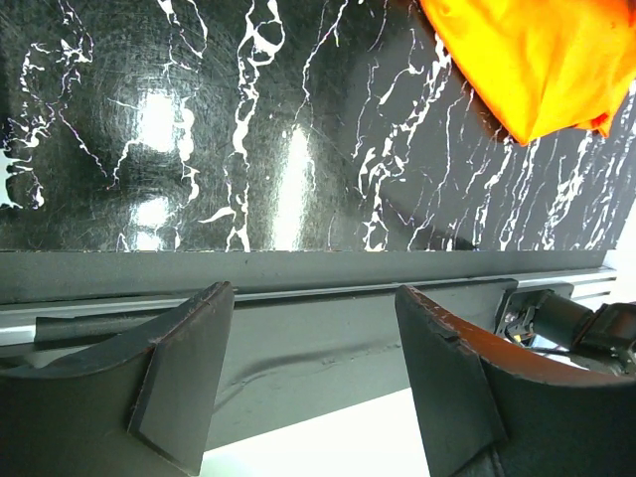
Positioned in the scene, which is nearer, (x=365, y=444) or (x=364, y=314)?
(x=364, y=314)

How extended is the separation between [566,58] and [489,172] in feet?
0.486

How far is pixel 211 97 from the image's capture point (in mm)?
221

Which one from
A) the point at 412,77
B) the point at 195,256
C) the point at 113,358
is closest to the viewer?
the point at 113,358

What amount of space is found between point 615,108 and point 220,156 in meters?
0.511

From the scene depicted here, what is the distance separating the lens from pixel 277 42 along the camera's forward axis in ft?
0.762

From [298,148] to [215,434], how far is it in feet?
0.739

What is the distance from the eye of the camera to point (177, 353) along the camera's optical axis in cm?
9.3

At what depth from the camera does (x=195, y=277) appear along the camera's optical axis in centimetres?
25.6

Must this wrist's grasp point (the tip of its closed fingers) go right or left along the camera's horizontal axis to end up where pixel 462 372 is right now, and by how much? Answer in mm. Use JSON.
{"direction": "right", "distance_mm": 33}

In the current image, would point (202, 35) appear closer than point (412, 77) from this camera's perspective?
Yes

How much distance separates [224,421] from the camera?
29.9cm

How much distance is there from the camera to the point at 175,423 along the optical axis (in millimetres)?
92

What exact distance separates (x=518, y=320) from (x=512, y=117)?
0.285m

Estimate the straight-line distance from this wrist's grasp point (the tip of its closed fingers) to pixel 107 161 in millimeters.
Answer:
137

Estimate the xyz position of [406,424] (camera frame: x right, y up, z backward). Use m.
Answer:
(0.105, -0.220, -0.463)

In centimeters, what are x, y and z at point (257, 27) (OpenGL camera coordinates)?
(-3.6, 12.5, -22.3)

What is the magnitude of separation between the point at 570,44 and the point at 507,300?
11.66 inches

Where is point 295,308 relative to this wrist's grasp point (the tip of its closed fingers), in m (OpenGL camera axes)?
(-0.017, -0.033, -0.157)

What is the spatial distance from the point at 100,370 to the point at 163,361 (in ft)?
0.073

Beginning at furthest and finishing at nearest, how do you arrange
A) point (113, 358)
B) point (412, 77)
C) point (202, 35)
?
1. point (412, 77)
2. point (202, 35)
3. point (113, 358)

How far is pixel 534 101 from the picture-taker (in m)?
0.376

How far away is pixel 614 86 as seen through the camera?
46.0cm

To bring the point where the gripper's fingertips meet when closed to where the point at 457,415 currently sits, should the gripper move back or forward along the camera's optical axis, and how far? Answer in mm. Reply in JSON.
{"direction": "back", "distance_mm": 62}

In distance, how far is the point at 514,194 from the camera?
1.433 ft

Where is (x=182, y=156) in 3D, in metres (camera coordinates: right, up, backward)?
(-0.079, 0.049, -0.223)

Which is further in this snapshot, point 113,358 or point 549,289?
point 549,289
